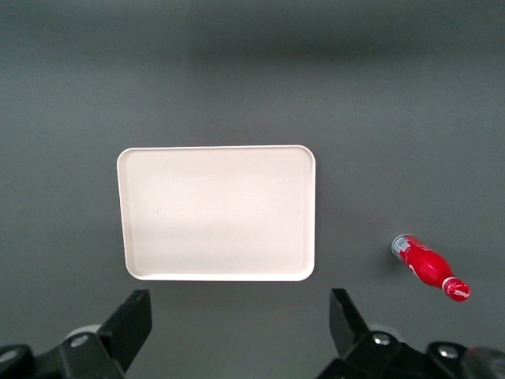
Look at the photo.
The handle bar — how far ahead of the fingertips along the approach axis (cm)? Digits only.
Not in this picture
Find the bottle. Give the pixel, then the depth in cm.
(430, 268), 46.2 cm
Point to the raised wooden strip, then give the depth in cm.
Not in view
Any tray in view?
Yes
